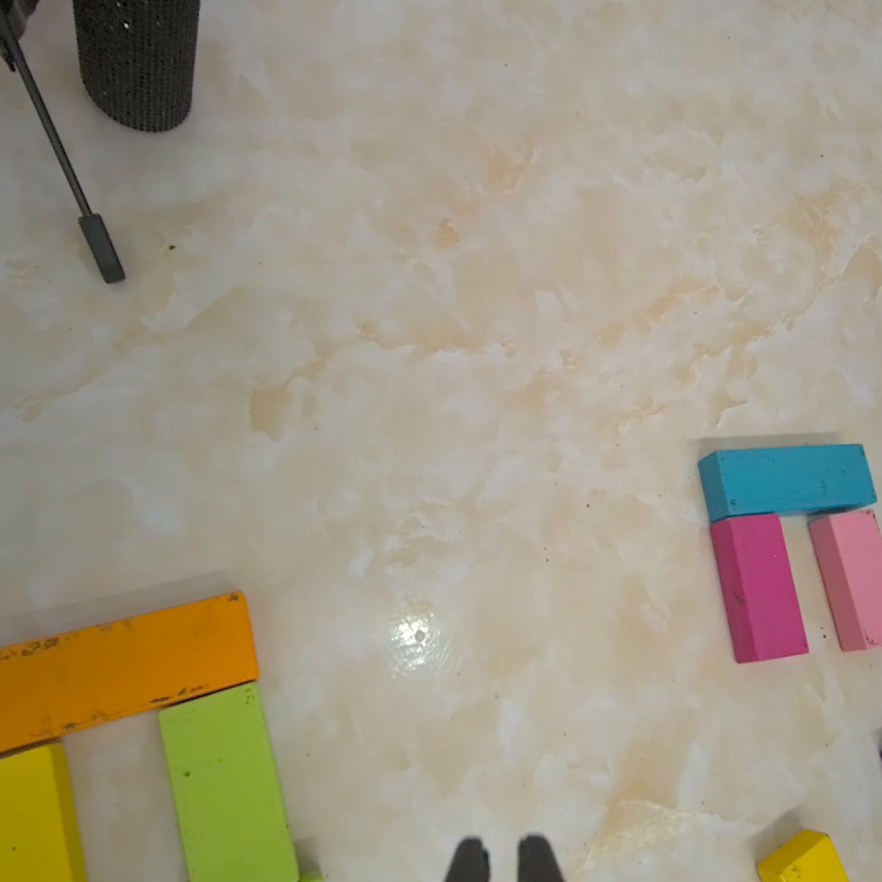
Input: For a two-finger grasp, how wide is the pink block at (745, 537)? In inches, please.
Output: That'd be about 1.3 inches.
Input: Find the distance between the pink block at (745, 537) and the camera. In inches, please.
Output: 11.1 inches, roughly.
